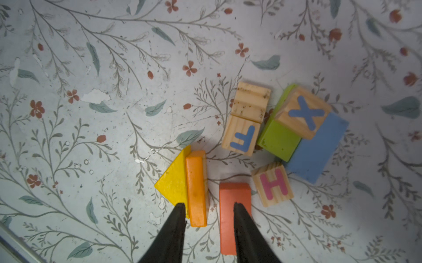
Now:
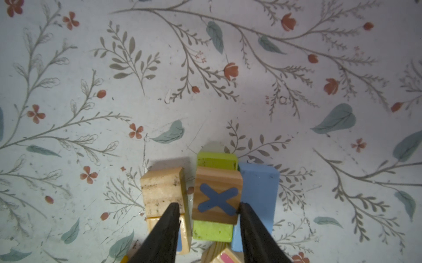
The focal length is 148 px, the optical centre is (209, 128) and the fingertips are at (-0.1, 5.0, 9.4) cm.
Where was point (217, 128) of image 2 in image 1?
[305, 74]
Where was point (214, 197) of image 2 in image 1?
[304, 110]
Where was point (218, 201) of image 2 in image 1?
[306, 114]
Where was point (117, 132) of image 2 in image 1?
[226, 45]
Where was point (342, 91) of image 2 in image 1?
[417, 87]
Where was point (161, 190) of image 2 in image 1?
[252, 96]
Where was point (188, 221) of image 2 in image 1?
[260, 130]
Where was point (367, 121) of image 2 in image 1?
out of view
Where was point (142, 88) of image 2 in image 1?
[261, 20]
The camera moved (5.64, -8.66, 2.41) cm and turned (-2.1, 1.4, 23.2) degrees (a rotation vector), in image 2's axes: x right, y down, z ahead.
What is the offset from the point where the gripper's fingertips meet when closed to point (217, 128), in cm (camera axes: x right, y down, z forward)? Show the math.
Match in image 1: (305, 74)
Lens distortion: small
Corrected for the turn = (305, 74) rotated by (2.1, -1.4, -23.2) degrees = (272, 36)
Parallax in y = 36 - 128 = -92 px
Pixels from centre = 36 - 128 = -92 px
Depth = (focal length * move down - pixels from centre * move ahead) / parallax = (148 * (-8.66) - (-92) * 2.41) / (-92) = (-1281.68 - (-221.72)) / (-92) = -1059.96 / (-92) = 11.5 cm
Right of the camera = (x - centre x) * depth / focal length = (217 - 209) * 11.5 / 148 = 0.6 cm
Down from the camera = (y - centre y) * depth / focal length = (128 - 128) * 11.5 / 148 = 0.0 cm
From the fingertips = (right, down, depth) - fingertips = (0.6, 0.0, 11.5) - (-0.1, 5.0, 9.4) = (0.7, -5.0, 2.1) cm
If I closed now, would that point be between the fingertips? no
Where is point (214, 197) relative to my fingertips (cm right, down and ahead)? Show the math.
Match in image 1: (304, 110)
Lens distortion: small
Corrected for the turn = (304, 110) rotated by (2.1, -1.4, -23.2) degrees = (284, 70)
Parallax in y = 70 - 197 = -127 px
Pixels from centre = 70 - 128 = -58 px
Depth = (focal length * move down - pixels from centre * move ahead) / parallax = (148 * (-8.66) - (-58) * 2.41) / (-127) = (-1281.68 - (-139.78)) / (-127) = -1141.9 / (-127) = 9.0 cm
Right of the camera ≈ 0.3 cm
Down from the camera ≈ 4.0 cm
From the fingertips = (right, down, depth) - fingertips = (0.3, 4.0, 9.0) - (-0.1, 5.0, 9.4) = (0.4, -1.0, -0.4) cm
If I closed now, would that point be between the fingertips? maybe
